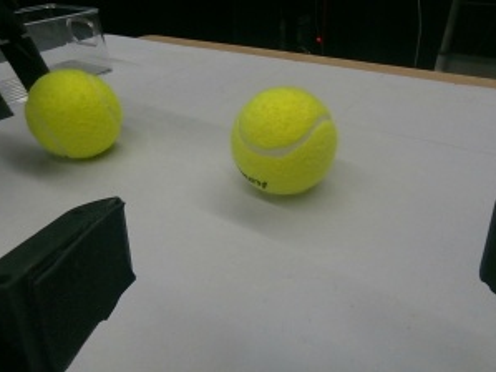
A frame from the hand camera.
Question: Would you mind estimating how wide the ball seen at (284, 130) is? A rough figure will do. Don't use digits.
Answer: six centimetres

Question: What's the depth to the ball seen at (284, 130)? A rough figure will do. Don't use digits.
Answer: twenty centimetres

